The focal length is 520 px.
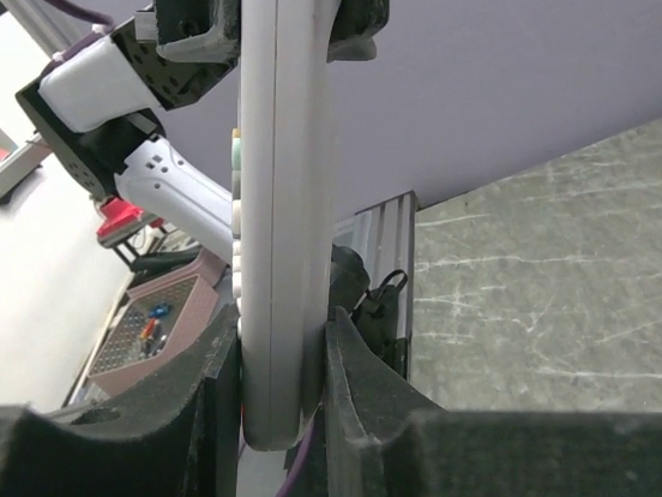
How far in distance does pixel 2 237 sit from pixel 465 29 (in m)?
2.69

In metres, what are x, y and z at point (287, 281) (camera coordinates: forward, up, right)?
(0.111, -0.007, -0.009)

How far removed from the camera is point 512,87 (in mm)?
651

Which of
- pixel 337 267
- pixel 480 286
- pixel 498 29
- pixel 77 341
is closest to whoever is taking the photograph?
pixel 337 267

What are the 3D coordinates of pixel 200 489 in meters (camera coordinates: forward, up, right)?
(0.078, -0.036, -0.020)

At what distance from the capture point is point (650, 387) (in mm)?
393

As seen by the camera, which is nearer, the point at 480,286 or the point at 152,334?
the point at 480,286

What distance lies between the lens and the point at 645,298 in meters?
0.45

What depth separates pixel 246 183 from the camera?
10.7cm

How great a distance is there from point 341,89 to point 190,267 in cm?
38.5

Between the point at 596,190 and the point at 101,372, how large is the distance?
2.352ft

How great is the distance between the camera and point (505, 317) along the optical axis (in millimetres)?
513

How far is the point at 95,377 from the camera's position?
77.3cm

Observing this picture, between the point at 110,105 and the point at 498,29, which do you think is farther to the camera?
the point at 498,29

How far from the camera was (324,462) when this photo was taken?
48.7 centimetres

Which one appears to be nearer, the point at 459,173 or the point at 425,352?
the point at 425,352

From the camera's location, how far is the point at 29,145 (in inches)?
33.22

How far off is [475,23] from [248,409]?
606 mm

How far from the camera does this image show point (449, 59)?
2.099 ft

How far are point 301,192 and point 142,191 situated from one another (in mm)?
428

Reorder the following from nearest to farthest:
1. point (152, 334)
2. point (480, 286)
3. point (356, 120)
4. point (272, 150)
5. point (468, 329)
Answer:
point (272, 150) → point (468, 329) → point (480, 286) → point (356, 120) → point (152, 334)

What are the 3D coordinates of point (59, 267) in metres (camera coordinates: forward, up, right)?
(2.788, -0.102, -1.497)

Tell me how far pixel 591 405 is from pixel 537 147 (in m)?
0.39
